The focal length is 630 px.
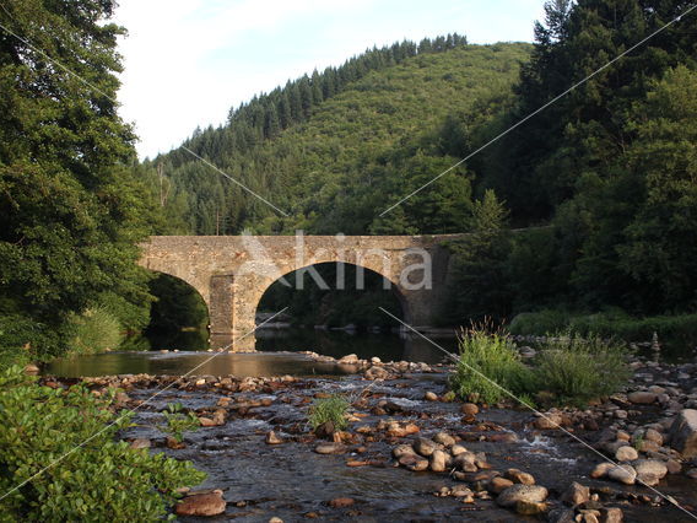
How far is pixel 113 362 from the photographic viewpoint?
1594cm

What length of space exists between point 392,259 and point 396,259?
240mm

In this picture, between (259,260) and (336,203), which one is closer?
(259,260)

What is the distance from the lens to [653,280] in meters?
18.8

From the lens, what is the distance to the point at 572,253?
80.0 ft

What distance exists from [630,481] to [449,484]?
156cm

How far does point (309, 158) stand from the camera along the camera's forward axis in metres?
74.6

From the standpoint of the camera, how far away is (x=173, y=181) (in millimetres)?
77575

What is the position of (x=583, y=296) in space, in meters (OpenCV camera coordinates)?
(8.44, 1.26, 22.86)

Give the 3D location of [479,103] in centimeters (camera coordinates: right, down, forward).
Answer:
(1039, -1255, 5044)

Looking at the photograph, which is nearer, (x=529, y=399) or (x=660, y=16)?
(x=529, y=399)

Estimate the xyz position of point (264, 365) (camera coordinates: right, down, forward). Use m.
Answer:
(-2.08, 2.57, 15.58)

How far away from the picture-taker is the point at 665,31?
92.3 feet

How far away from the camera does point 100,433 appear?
3.71 m

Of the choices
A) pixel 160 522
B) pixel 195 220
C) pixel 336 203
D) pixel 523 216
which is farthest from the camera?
pixel 195 220

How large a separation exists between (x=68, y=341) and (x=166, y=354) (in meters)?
5.82

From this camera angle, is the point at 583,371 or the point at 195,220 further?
the point at 195,220

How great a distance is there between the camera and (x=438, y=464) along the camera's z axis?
20.1ft

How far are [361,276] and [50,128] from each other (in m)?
28.2

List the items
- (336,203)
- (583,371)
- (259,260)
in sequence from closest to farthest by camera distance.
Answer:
(583,371) → (259,260) → (336,203)

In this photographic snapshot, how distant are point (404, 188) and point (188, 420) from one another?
35543 millimetres

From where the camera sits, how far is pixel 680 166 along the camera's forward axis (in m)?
18.8

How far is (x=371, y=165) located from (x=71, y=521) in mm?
54463
